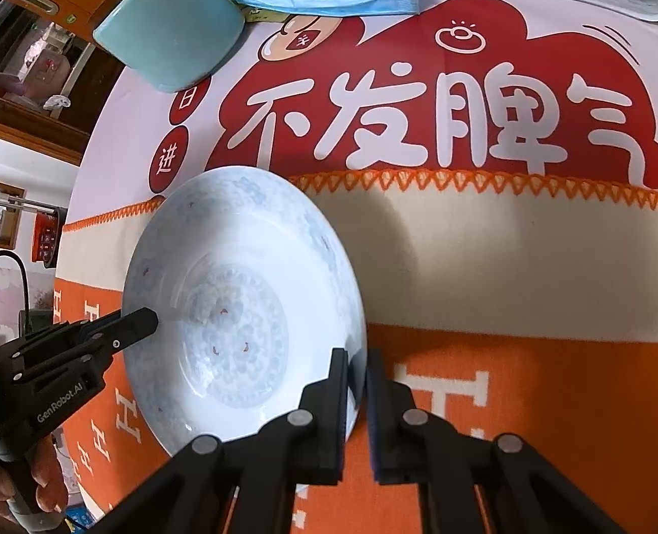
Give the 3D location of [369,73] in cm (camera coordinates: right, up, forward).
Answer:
(2.3, 12.3, 16.6)

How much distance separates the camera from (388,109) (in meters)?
0.157

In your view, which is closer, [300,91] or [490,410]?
[490,410]

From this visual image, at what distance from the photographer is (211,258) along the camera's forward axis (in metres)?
0.176

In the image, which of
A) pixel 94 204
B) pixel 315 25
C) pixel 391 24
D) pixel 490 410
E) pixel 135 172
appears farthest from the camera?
pixel 94 204

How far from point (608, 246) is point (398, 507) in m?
0.171

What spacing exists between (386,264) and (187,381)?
14.6 centimetres

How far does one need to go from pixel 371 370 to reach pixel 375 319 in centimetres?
4.5

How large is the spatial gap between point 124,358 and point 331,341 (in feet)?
0.494

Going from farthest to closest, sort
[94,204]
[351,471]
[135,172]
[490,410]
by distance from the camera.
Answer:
[94,204] > [135,172] > [351,471] > [490,410]

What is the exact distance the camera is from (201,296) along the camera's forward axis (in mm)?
178

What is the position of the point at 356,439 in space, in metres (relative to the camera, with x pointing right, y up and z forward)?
(0.013, -0.088, 0.139)

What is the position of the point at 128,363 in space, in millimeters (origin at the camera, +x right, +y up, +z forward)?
(-139, -64, 172)

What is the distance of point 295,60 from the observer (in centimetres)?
19.3

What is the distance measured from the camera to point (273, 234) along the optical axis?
156 mm

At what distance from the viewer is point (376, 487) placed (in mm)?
131

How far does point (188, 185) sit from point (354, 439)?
168mm

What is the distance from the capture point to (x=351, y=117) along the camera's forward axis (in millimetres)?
166

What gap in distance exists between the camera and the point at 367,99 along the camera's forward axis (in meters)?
0.163

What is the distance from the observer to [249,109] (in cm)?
20.2

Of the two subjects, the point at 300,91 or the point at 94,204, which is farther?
the point at 94,204

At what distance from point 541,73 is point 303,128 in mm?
151

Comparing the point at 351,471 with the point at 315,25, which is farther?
the point at 315,25
